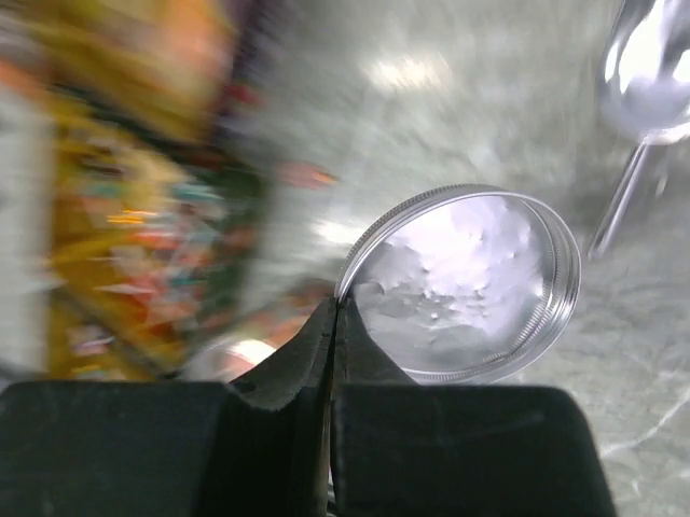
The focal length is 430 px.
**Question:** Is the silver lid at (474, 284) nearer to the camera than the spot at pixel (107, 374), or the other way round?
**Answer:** The silver lid at (474, 284).

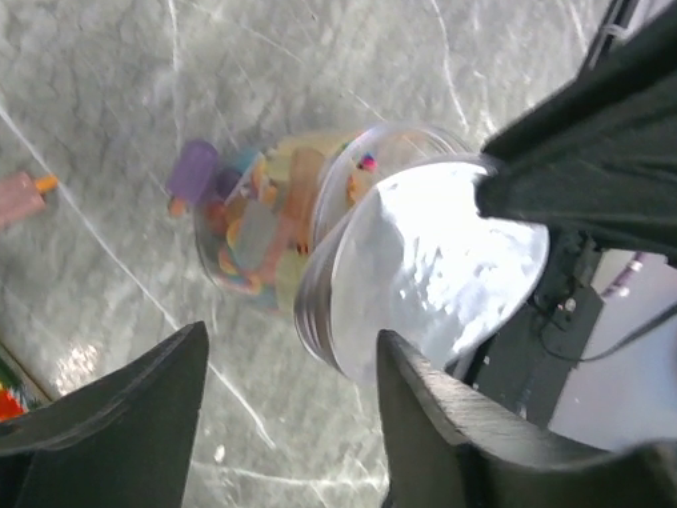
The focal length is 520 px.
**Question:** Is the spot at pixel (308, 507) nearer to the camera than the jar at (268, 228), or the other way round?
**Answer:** The jar at (268, 228).

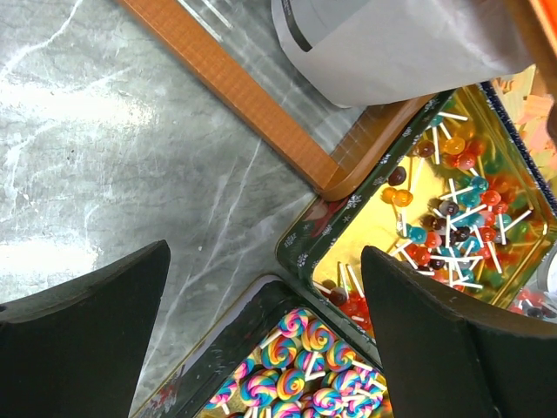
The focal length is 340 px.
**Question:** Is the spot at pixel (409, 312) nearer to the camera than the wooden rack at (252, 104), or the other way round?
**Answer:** The spot at pixel (409, 312).

